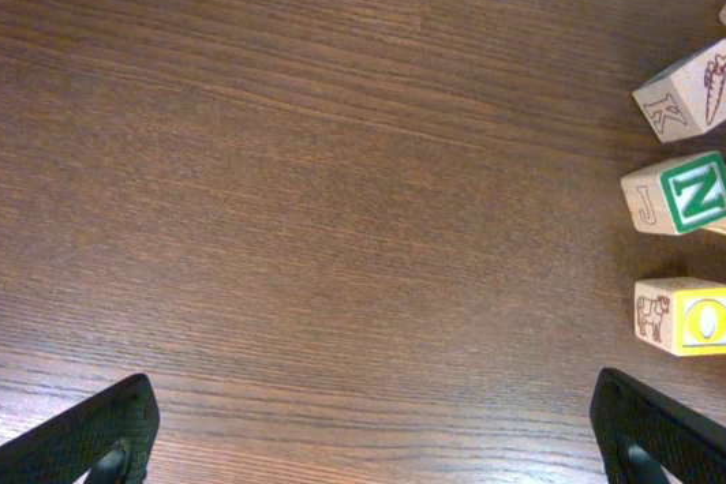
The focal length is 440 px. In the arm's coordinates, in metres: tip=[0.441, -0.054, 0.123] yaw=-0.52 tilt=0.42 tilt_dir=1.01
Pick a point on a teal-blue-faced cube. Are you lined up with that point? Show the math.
Teal-blue-faced cube: pixel (678, 191)
Where the gripper would land: (371, 297)
Gap right in the image ≈ 0.136 m
Gap up in the image ≈ 0.054 m
Image right, in the arm's axes = (cos(yaw), sin(yaw)) = (cos(-0.52), sin(-0.52)) = (0.868, -0.497)
Image up, in the arm's axes = (-sin(yaw), cos(yaw)) = (0.497, 0.868)
Move = gap right × image right + gap up × image up = 0.136 × (0.868, -0.497) + 0.054 × (0.497, 0.868) = (0.145, -0.021) m
New position = tip + move = (0.441, -0.054) + (0.145, -0.021) = (0.586, -0.075) m
Distance to move = √(0.145² + (-0.021)²) = 0.147 m
Lined up (within 0.02 m)? 0.147 ≥ 0.02, so no
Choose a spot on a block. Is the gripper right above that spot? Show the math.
Block: pixel (702, 89)
Where the gripper would land: (371, 297)
Gap right in the image ≈ 0.145 m
Gap up in the image ≈ 0.099 m
Image right, in the arm's axes = (cos(yaw), sin(yaw)) = (cos(-0.52), sin(-0.52)) = (0.868, -0.497)
Image up, in the arm's axes = (-sin(yaw), cos(yaw)) = (0.497, 0.868)
Move = gap right × image right + gap up × image up = 0.145 × (0.868, -0.497) + 0.099 × (0.497, 0.868) = (0.175, 0.014) m
New position = tip + move = (0.441, -0.054) + (0.175, 0.014) = (0.616, -0.040) m
Distance to move = √(0.175² + 0.014²) = 0.176 m
Lined up (within 0.02 m)? 0.176 ≥ 0.02, so no
